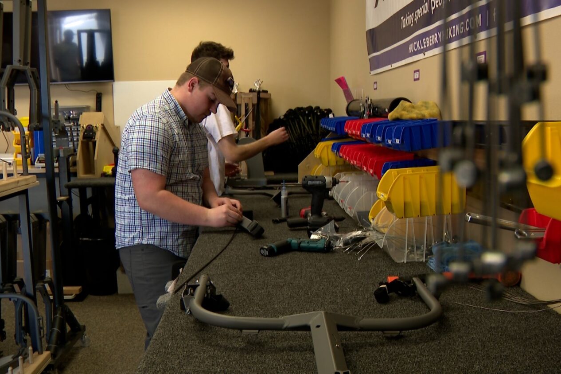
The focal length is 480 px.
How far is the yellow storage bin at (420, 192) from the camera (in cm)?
140.6
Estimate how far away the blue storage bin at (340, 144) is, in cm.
245.7
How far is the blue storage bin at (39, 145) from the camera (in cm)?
402.3
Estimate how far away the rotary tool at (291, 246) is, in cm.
166.9
